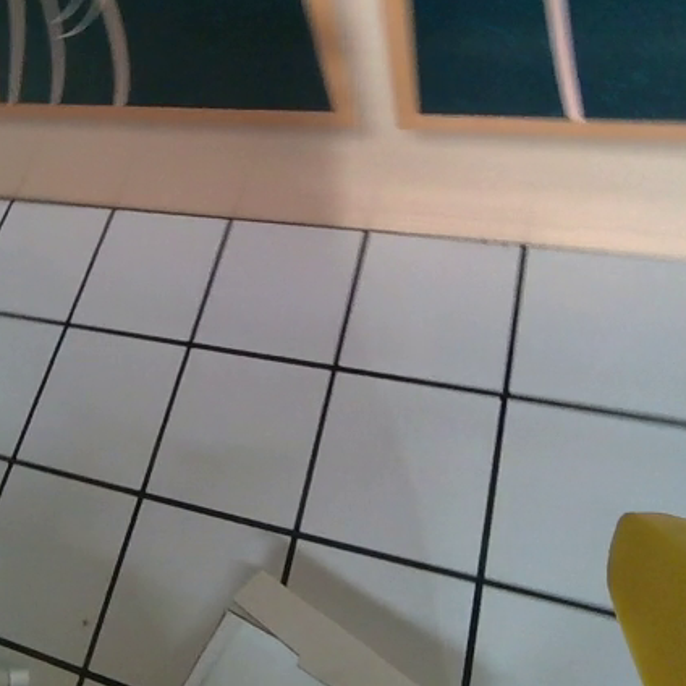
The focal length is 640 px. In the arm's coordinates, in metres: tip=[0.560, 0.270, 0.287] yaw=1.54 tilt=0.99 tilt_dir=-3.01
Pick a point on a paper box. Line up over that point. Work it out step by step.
Paper box: at (304, 651)
Going straight down, the gripper lands at: (418, 637)
Error right in the image ≈ -0.059 m
Error up in the image ≈ -0.005 m
Image right, in the arm's axes = (cos(yaw), sin(yaw)) = (cos(1.54), sin(1.54)) = (0.031, 1.000)
Image up, in the arm's axes = (-sin(yaw), cos(yaw)) = (-1.000, 0.031)
Move = error right × image right + error up × image up = -0.059 × (0.031, 1.000) + (-0.005) × (-1.000, 0.031) = (0.003, -0.059) m
New position = tip + move = (0.560, 0.270) + (0.003, -0.059) = (0.563, 0.211) m
Length of the move = √(0.003² + (-0.059)²) = 0.059 m
Lined up already (within 0.02 m)? 0.059 ≥ 0.02, so no
